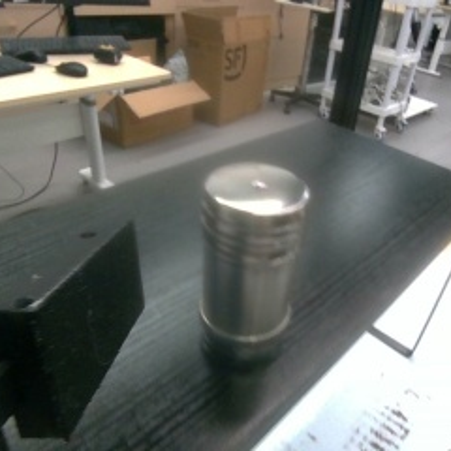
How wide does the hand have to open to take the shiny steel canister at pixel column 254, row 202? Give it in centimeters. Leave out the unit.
3.6
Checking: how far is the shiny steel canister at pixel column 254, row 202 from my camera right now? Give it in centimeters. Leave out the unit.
14.8
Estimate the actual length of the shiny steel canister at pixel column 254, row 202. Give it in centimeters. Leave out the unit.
8.6
